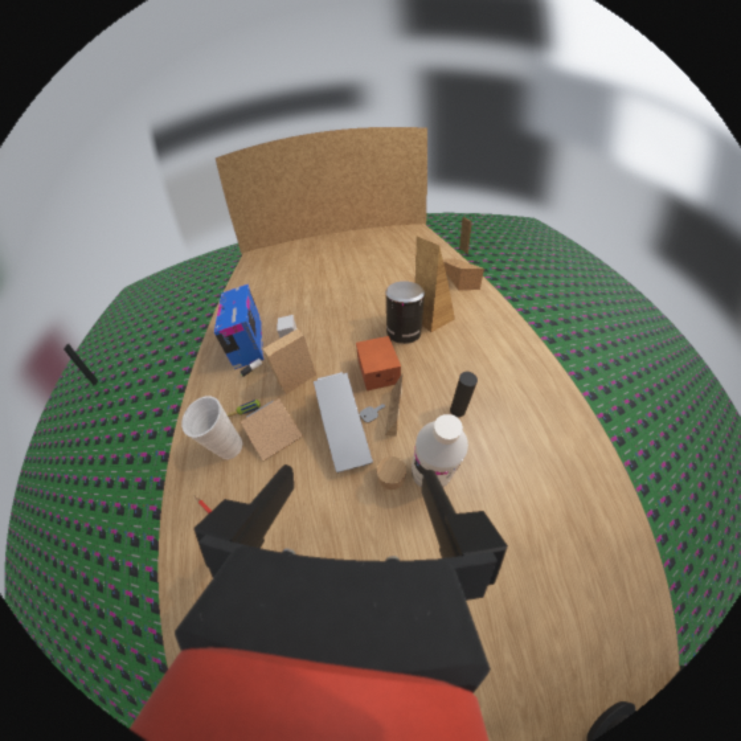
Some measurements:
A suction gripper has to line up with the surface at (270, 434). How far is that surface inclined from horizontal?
26 degrees
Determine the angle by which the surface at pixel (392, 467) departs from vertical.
90 degrees
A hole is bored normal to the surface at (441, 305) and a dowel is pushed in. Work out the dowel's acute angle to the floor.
0 degrees
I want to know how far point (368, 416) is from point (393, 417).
55 millimetres
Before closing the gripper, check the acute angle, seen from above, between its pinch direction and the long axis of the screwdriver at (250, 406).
27 degrees
